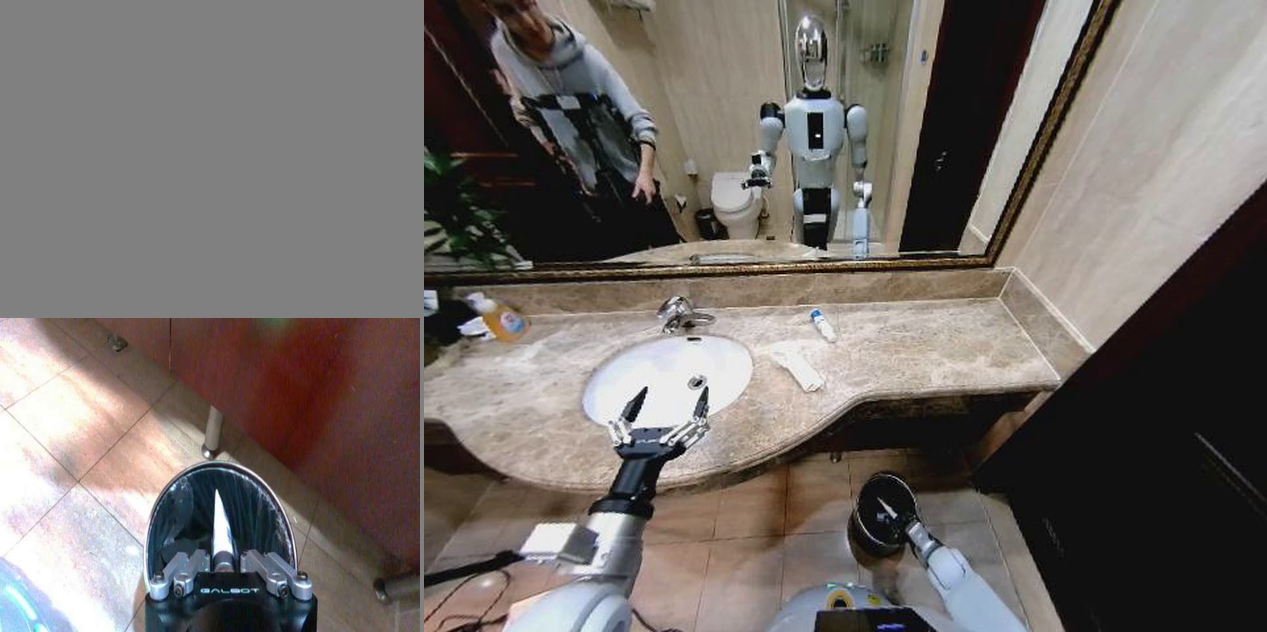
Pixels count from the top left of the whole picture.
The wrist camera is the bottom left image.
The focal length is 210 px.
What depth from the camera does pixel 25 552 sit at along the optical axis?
68.7cm

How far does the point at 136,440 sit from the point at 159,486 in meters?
0.193

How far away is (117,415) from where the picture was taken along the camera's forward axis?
3.051ft

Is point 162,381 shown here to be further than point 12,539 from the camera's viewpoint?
Yes

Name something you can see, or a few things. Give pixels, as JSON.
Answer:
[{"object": "white tube", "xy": [221, 524]}]

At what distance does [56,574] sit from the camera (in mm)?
681

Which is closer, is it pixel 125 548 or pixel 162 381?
pixel 125 548

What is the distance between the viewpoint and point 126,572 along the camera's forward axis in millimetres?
718

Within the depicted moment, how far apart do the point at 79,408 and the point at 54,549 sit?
45.7cm

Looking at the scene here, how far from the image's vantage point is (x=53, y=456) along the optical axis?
818 millimetres

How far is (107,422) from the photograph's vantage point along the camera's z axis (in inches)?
35.85

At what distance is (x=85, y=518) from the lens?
29.85 inches

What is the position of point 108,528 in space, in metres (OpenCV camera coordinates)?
(-0.369, 0.132, 0.760)

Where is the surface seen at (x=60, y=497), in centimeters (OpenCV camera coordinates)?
(-54.9, 5.0, 76.8)

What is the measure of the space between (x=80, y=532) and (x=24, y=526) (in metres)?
0.178

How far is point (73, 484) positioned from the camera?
794 millimetres

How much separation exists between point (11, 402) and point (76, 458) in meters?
0.339
